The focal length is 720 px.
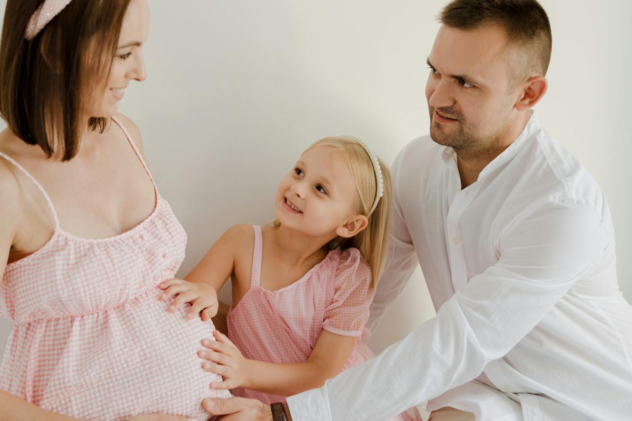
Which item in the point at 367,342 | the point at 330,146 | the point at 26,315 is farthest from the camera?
the point at 367,342

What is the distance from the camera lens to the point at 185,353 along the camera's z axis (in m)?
1.44

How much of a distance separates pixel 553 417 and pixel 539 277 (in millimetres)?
368

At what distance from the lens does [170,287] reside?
1.52 m

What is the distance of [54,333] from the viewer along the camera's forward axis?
1.37 metres

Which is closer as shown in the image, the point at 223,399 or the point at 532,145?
the point at 223,399

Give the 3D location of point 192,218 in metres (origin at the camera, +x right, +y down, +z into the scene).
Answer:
(-0.34, 0.02, 1.96)

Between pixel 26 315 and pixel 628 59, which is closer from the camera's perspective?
pixel 26 315

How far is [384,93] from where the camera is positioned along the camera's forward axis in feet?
6.96

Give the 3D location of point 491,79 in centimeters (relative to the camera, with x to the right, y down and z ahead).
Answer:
(41, -31, 172)

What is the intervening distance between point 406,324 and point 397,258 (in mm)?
290

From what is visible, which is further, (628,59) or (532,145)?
(628,59)

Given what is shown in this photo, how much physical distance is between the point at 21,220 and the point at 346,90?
1.06 meters

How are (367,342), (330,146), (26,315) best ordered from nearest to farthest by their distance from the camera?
(26,315) → (330,146) → (367,342)

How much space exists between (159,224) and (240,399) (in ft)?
1.33

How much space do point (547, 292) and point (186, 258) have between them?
94 centimetres

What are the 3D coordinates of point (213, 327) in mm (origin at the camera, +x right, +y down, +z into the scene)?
(-225, 256, 1566)

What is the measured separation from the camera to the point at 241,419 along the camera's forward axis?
145 cm

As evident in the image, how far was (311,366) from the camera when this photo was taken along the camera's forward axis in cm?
170

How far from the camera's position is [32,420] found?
126 cm

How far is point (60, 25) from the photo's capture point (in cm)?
129

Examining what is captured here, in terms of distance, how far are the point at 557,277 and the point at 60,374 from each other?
1.08 meters

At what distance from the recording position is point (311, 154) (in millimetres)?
1776
